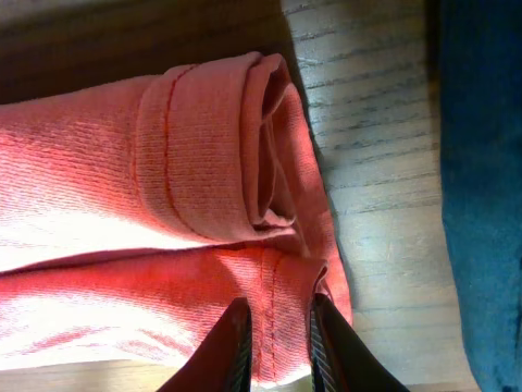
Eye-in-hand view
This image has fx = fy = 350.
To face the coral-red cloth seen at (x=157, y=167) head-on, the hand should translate 2.0 cm left and 5.1 cm up.
